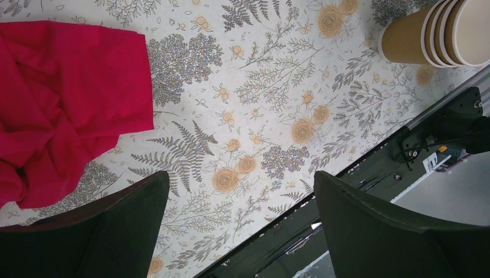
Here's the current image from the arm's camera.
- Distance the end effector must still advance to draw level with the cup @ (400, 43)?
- Approximately 10.3 inches.
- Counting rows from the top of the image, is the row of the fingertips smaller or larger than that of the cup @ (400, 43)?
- Larger.
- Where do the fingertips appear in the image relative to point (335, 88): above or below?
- Below.
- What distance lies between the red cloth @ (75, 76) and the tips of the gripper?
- Approximately 10.1 inches.
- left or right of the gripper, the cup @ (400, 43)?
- Right.
